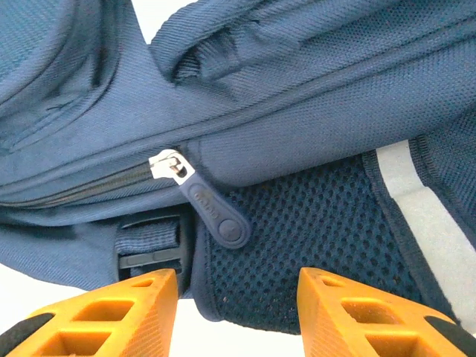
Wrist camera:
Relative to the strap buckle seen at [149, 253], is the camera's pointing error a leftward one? no
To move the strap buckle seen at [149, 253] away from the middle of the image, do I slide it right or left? left
